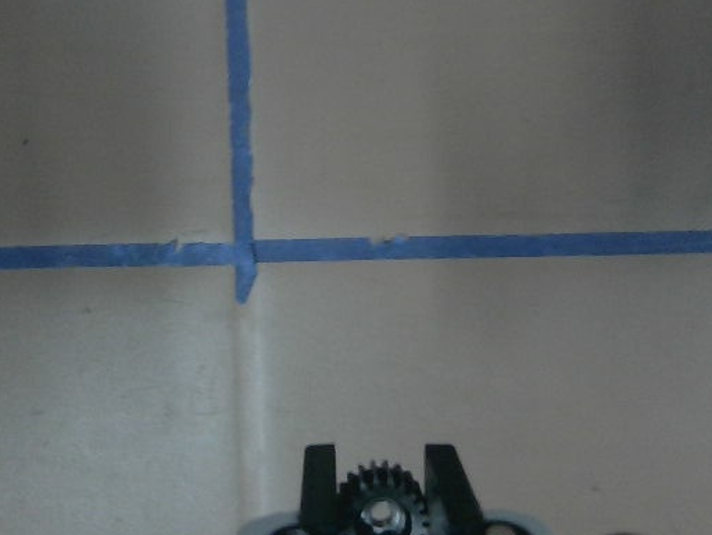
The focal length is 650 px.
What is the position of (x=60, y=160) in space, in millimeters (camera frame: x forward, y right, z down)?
(275, -128, -46)

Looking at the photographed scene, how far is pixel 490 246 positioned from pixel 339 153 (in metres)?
0.078

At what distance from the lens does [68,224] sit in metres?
0.277

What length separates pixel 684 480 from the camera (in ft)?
0.978

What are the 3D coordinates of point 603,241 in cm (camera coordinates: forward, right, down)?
(28.6, 10.8, -1.2)

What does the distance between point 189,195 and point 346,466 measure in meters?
0.139

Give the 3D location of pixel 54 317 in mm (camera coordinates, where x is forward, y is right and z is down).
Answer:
(281, -133, 22)

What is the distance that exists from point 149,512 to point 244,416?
62 mm

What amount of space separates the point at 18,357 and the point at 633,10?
30.7 centimetres

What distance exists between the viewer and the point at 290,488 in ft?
0.957

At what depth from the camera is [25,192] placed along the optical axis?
0.275m

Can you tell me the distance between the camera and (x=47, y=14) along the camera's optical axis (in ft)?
0.882

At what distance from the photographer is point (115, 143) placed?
27.5 centimetres

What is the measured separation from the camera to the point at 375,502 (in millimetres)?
147

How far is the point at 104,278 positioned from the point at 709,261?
0.266 m

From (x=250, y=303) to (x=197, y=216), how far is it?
45mm

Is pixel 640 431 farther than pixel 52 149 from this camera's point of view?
Yes

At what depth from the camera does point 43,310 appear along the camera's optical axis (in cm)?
28.0

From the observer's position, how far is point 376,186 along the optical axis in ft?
0.920
